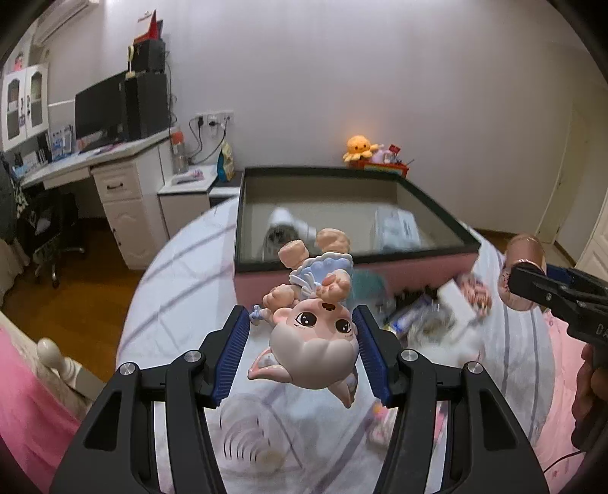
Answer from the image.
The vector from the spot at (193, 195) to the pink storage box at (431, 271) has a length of 1148 millimeters.
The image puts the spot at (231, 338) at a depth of 86 millimeters.
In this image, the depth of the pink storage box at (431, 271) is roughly 224 millimeters.
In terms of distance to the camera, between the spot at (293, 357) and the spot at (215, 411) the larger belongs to the spot at (215, 411).
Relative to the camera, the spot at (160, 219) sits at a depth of 1133 millimeters.
